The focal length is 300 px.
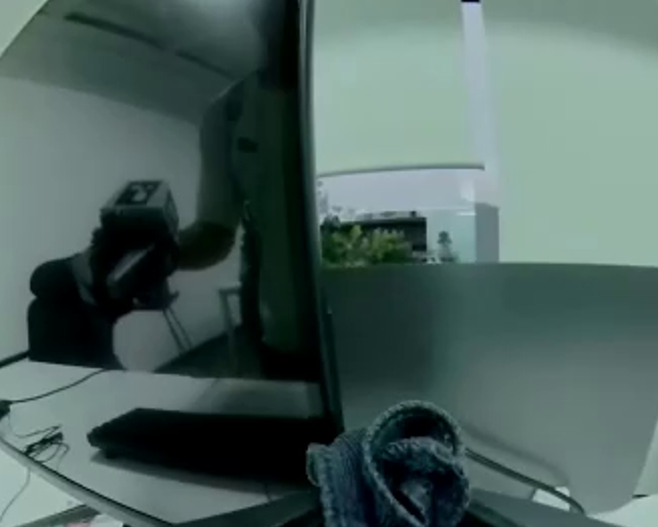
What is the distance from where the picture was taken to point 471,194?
473 mm

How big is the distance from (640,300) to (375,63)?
565 mm

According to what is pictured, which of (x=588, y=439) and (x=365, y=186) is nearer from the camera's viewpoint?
(x=588, y=439)

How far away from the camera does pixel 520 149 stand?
1.467ft

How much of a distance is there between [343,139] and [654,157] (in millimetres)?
564

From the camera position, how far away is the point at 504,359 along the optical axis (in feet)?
0.57

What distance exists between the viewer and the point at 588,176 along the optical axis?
40.5cm

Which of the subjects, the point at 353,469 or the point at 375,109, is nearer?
the point at 353,469

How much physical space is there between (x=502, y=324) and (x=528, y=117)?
45.4cm

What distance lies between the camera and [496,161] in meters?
0.46

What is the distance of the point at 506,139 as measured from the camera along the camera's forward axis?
0.46 meters

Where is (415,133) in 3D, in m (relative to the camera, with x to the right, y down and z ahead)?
(0.138, -0.226, 0.507)

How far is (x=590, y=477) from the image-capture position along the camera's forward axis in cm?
15.3

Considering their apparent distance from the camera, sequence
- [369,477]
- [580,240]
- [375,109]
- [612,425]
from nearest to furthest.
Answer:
[369,477] → [612,425] → [580,240] → [375,109]

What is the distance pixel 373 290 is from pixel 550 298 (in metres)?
0.12

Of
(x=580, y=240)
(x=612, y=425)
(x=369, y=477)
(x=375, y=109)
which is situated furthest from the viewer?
(x=375, y=109)

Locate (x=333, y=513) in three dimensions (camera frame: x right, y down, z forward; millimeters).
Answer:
(-2, 67, 66)

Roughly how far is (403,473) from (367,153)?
0.53 metres

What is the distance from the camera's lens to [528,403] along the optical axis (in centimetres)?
16.9

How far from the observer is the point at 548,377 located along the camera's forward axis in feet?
0.55

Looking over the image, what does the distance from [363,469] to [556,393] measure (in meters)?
0.18

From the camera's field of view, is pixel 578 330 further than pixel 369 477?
Yes

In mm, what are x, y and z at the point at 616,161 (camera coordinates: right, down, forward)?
(471, -211, 386)
